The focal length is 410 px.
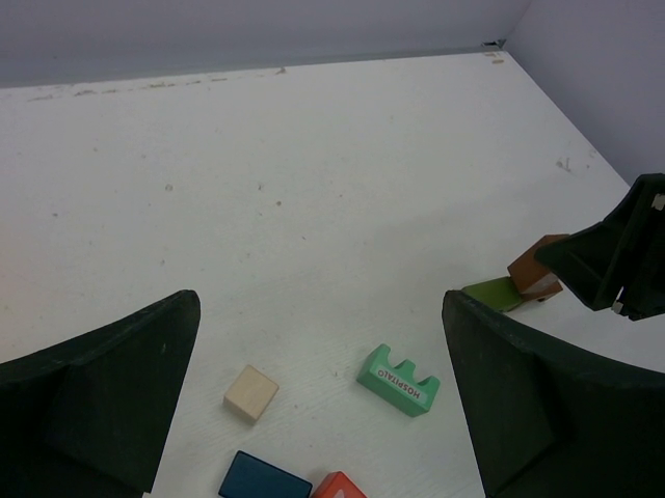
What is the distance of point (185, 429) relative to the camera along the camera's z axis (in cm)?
29.7

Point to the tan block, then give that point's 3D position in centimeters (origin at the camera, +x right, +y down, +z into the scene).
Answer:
[251,392], at (-6.4, 10.2, 29.4)

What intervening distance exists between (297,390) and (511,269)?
236 millimetres

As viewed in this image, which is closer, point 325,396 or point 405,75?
point 325,396

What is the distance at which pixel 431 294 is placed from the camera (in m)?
0.420

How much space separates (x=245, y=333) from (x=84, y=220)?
0.582ft

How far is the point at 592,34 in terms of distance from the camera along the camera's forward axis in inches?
25.40

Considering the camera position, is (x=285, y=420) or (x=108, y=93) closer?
(x=285, y=420)

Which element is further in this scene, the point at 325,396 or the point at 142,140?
the point at 142,140

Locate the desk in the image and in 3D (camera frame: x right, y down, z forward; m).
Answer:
(312, 156), at (-0.031, -0.112, 0.470)

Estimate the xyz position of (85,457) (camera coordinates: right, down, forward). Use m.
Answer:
(-0.052, 0.042, 0.083)

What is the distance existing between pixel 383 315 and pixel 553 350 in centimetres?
30.7

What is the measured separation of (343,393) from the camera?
34.3 centimetres

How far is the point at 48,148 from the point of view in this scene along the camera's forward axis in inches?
15.14

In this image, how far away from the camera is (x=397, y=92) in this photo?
0.577m

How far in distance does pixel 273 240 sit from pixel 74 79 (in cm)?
29.3

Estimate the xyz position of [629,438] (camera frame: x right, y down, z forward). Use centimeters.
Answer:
(4.2, 2.7, 5.8)

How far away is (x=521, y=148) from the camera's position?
0.592 metres

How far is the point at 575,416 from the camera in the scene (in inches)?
2.78
